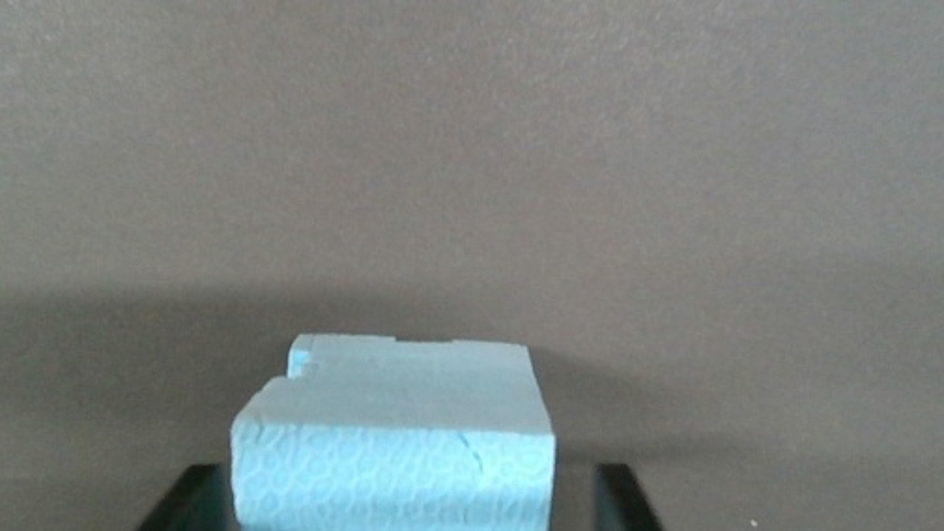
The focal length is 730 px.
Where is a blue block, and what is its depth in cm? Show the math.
Pixel: (393, 462)
Edges: (238, 512), (548, 512)
Size in pixels = 548 - 238 = 310 px
Actual size: about 5.5 cm
Distance = focal length * actual size / size in pixels = 730 * 5.5 / 310 = 13.0 cm
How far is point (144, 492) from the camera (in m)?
0.19
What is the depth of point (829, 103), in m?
0.18
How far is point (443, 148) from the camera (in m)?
0.18
